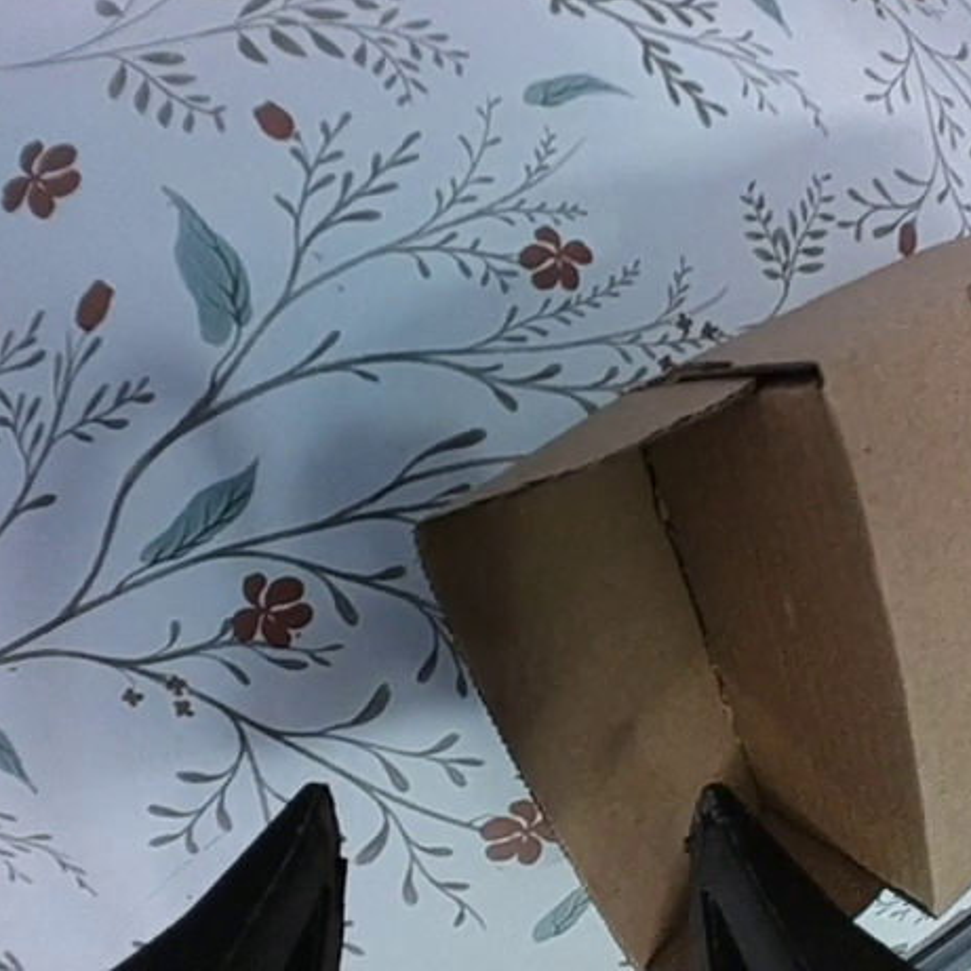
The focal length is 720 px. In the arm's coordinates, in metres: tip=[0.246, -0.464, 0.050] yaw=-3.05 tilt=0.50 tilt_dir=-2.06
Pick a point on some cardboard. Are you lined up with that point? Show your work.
Cardboard: pixel (868, 529)
Where the gripper would land: (449, 710)
Offset right in the picture: about 0.043 m
Offset up in the picture: about 0.042 m
Picture right, in the arm's axes = (cos(yaw), sin(yaw)) = (cos(-3.05), sin(-3.05)) = (-0.996, -0.091)
Picture up, in the arm's axes = (-sin(yaw), cos(yaw)) = (0.091, -0.996)
Move = offset right * picture right + offset up * picture up = 0.043 * (-0.996, -0.091) + 0.042 * (0.091, -0.996) = (-0.039, -0.046) m
New position = tip + move = (0.246, -0.464) + (-0.039, -0.046) = (0.207, -0.510) m
Length of the move = sqrt((-0.039)^2 + (-0.046)^2) = 0.060 m
Lined up (within 0.02 m)? 0.060 >= 0.02, so no
